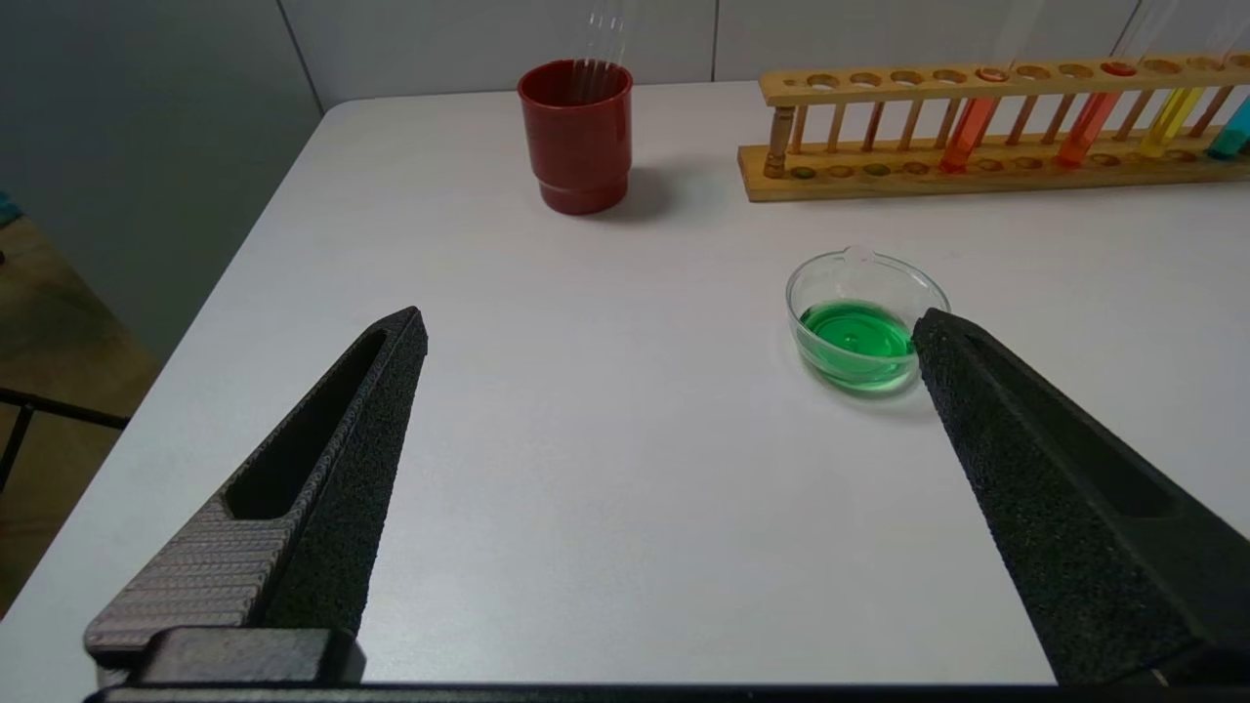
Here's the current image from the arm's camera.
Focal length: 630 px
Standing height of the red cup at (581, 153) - 9 centimetres
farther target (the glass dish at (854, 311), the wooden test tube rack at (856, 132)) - the wooden test tube rack
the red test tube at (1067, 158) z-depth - 49 centimetres
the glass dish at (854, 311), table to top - 4 centimetres
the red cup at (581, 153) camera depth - 45 centimetres
